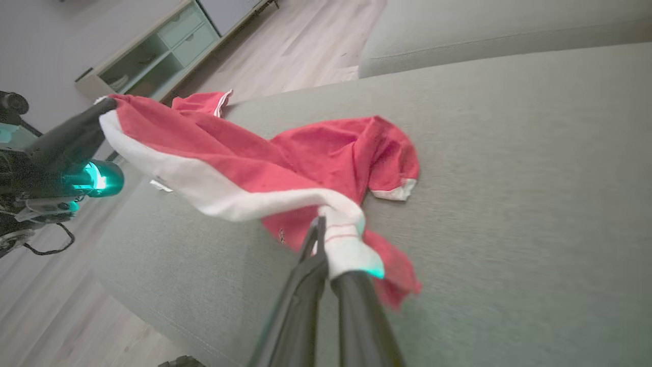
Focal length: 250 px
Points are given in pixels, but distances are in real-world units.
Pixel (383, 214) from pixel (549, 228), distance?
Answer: 14.1 centimeters.
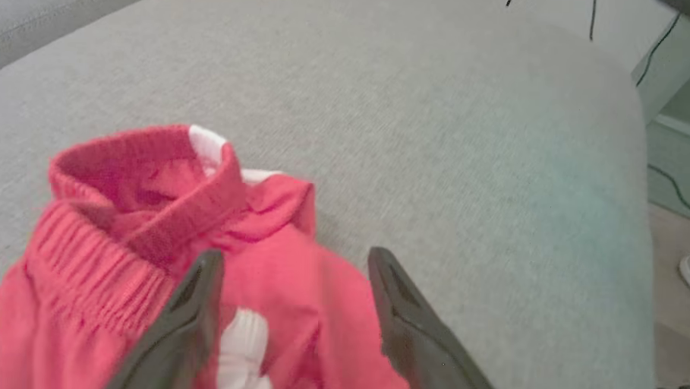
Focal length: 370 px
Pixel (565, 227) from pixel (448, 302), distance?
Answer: 10.9 centimeters.
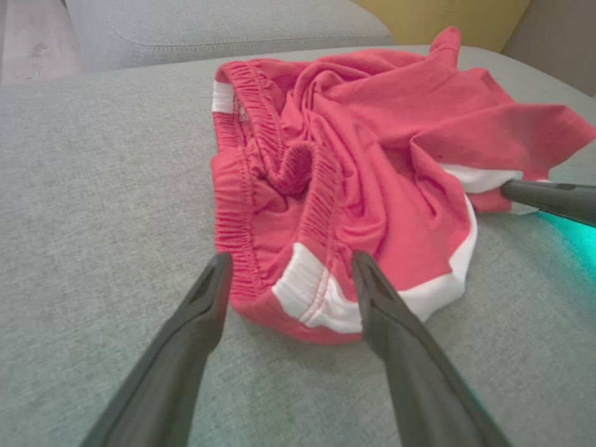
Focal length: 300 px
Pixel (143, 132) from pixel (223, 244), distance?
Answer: 11.1 centimeters.
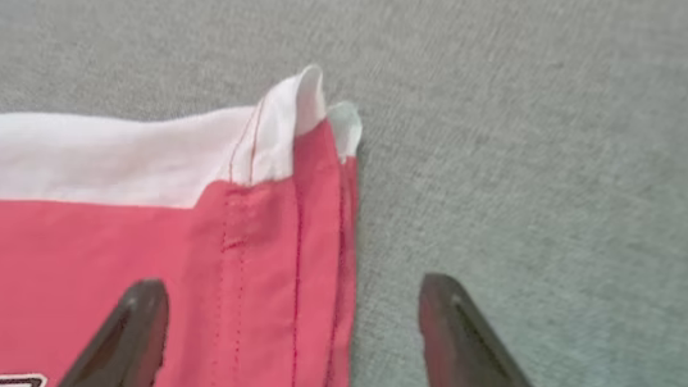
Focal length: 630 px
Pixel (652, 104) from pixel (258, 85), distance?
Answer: 10.8 centimeters.
